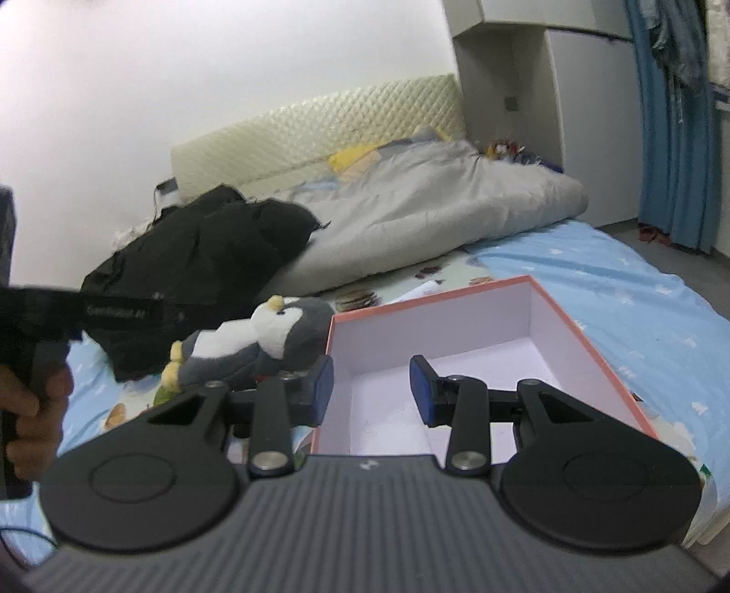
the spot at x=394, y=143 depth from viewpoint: 142.8 centimetres
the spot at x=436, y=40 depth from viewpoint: 166.9 centimetres
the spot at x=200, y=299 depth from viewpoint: 65.0 centimetres
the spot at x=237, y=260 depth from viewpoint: 65.6 centimetres
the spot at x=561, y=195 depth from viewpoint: 84.5 centimetres
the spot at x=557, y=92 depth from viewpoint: 138.3 centimetres
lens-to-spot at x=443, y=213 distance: 77.5 centimetres
